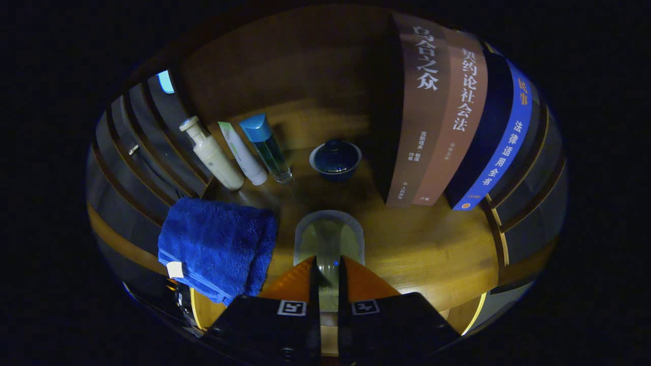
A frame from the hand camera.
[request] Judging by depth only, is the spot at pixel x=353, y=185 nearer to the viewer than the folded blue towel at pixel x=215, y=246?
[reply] no
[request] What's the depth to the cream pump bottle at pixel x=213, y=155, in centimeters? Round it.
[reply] Close to 22 centimeters.
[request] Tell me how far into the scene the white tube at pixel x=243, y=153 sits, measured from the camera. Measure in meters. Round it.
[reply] I'd say 0.23 meters.
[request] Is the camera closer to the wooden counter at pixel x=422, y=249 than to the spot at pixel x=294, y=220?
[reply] yes
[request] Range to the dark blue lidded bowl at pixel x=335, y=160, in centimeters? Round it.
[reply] The depth is 23 centimeters.
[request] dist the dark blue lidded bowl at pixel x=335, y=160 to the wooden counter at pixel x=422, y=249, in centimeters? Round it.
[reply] About 18 centimeters, straight-line.
